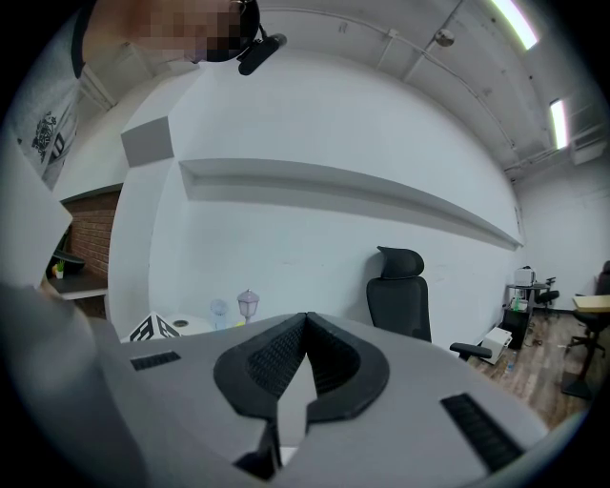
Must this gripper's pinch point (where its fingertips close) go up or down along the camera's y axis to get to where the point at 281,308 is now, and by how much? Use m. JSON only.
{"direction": "down", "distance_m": 0.263}

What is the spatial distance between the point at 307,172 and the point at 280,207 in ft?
0.71

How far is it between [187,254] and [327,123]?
39.32 inches

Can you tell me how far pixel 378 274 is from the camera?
2.432 feet

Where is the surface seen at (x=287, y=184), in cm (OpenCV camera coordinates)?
(-10.2, -31.0, 72.3)

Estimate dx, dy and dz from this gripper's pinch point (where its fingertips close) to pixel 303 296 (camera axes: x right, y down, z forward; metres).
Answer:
(-0.008, 0.209, 0.571)

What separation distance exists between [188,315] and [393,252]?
1067mm

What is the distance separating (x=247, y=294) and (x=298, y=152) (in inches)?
24.33

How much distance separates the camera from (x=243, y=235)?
2.189ft

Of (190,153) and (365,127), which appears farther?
(365,127)

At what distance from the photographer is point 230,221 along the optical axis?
66.5cm

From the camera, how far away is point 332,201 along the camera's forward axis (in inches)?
29.45

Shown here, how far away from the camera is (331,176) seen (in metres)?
0.67

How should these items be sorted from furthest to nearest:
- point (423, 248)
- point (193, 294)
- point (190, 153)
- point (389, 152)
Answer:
point (423, 248) → point (389, 152) → point (193, 294) → point (190, 153)

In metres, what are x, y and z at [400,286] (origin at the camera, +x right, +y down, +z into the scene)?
(0.477, 0.219, 0.639)

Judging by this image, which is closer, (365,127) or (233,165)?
(233,165)

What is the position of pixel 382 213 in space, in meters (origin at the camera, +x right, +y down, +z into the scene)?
(0.450, -0.173, 0.787)

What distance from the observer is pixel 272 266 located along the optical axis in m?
0.67

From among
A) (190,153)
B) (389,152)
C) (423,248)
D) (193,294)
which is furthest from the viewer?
(423,248)

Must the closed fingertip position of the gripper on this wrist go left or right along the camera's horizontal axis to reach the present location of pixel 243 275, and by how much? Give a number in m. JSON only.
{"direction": "left", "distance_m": 0.296}

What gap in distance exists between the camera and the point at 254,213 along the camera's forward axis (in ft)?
2.25

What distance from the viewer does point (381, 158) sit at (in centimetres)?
64.4

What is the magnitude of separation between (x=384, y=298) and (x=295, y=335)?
0.62 metres

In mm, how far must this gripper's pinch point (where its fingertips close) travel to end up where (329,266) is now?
619

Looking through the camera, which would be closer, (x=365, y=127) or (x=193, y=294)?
(x=193, y=294)

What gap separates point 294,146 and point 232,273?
0.67 metres

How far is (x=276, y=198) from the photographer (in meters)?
0.71
